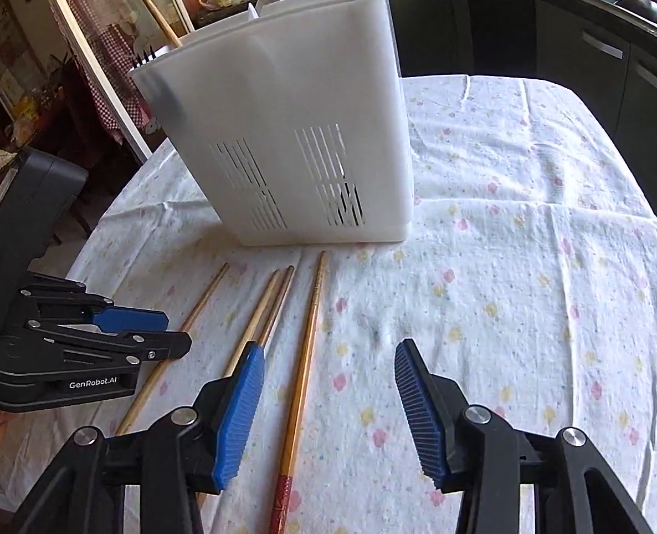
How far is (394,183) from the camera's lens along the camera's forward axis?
18.3cm

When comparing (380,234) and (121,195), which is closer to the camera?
(380,234)

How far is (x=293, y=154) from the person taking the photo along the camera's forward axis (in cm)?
17.4

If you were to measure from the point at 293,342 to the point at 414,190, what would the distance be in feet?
0.476

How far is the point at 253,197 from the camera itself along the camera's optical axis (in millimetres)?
209

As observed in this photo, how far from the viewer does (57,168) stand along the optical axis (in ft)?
0.308

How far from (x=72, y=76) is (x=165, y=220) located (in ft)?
4.913

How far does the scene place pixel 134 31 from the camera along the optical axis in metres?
0.934

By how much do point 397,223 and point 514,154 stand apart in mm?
144

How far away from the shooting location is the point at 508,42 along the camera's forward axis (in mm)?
848

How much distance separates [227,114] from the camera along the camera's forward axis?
6.20 inches

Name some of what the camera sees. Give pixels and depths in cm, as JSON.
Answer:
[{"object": "red-handled chopstick", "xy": [297, 401], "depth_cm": 17.4}]

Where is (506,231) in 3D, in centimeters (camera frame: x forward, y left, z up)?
(20.7, -11.9, 2.4)

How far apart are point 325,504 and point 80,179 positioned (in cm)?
18.0

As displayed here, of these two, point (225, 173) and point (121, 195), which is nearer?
point (225, 173)

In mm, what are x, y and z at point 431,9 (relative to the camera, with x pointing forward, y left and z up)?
(1277, -513, 1269)

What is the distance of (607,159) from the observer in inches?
8.73

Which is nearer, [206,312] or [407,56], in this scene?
[206,312]
